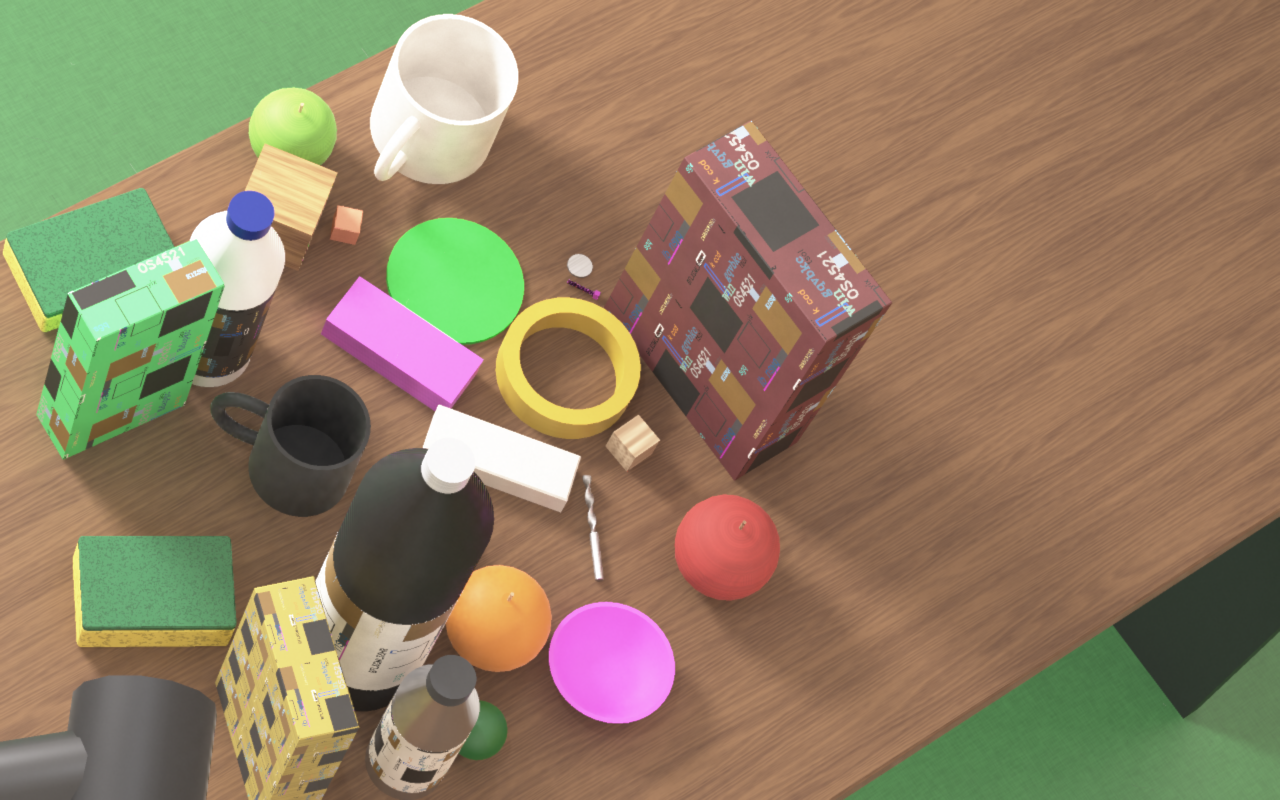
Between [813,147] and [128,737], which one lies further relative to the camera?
[813,147]

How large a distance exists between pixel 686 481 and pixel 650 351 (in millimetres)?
97

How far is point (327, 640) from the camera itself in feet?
7.771

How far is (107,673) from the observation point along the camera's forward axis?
249.9cm

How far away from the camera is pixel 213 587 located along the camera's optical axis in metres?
2.506

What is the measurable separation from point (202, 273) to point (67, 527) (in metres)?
0.220

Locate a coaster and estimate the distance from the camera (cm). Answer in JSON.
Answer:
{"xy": [456, 278], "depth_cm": 268.9}

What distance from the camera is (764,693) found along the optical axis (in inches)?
102.89

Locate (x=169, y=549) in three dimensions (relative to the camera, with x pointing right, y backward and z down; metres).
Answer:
(-0.312, -2.509, 0.099)

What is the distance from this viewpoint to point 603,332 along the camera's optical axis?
8.810 feet

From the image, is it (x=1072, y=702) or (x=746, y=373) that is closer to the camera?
(x=746, y=373)

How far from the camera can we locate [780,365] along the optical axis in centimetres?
254.7

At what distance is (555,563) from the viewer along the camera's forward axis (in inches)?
103.00

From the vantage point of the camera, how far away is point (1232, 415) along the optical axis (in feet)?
9.214

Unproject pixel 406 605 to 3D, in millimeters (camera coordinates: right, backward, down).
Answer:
(-146, -2369, 129)

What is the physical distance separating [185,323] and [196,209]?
8.79 inches

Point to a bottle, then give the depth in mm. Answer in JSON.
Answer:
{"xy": [402, 564], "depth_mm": 2324}

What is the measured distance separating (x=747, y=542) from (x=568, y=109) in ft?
1.268
